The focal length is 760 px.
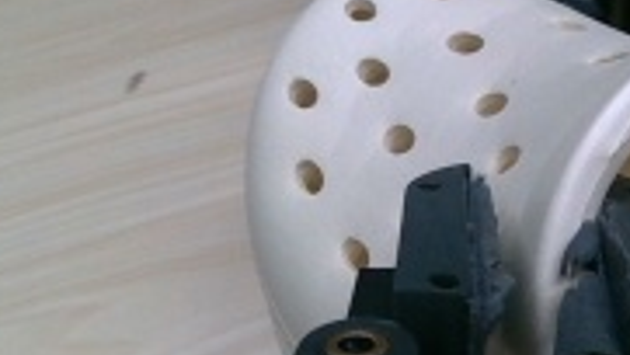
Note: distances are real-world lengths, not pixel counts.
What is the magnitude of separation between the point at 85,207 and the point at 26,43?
132 mm

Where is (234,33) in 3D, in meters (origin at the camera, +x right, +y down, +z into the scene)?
(-0.035, -0.067, 0.364)

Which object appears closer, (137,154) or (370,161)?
(370,161)

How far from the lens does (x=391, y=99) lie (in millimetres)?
163

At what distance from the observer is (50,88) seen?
36.0cm

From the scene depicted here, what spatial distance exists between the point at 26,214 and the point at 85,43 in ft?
0.36

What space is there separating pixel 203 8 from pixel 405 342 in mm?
334

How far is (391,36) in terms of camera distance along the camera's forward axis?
6.83 inches

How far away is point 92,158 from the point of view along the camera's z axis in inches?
12.51

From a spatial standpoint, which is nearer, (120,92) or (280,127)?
(280,127)

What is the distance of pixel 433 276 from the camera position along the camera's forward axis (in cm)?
8.1

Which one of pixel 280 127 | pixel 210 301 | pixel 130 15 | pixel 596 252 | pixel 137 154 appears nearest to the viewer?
pixel 596 252

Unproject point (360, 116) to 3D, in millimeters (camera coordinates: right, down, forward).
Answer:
(10, -13, 164)

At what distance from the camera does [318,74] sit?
0.17 m

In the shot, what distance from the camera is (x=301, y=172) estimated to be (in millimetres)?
168

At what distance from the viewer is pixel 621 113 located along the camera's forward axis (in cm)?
8.9

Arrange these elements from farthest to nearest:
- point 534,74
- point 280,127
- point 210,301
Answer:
point 210,301, point 280,127, point 534,74

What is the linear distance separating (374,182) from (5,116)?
248 mm

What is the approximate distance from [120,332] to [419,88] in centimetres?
13.9

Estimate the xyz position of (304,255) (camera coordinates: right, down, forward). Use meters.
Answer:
(-0.001, 0.016, 0.152)

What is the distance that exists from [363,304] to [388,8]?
0.11 metres

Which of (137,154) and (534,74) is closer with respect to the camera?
(534,74)

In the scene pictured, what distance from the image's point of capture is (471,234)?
0.09 m
